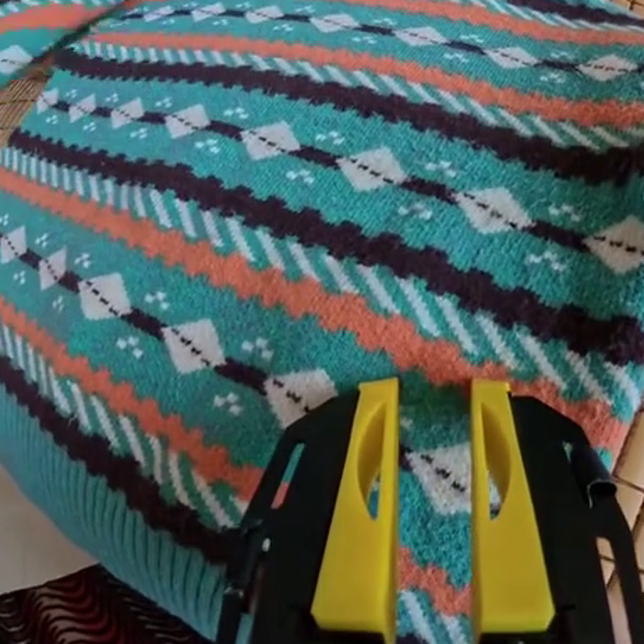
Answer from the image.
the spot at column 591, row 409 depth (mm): 139
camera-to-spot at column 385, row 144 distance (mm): 224
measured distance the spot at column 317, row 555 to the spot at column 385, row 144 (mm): 221
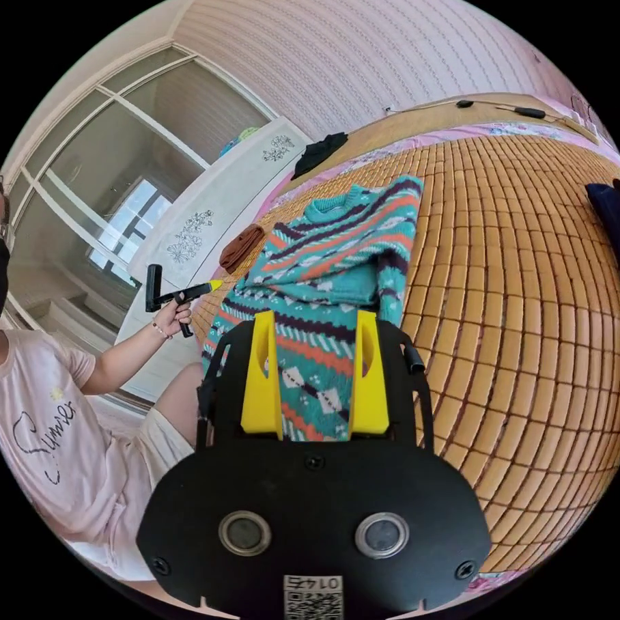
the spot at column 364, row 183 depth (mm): 497
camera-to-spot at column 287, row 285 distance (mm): 390
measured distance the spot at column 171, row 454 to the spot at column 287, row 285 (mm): 460
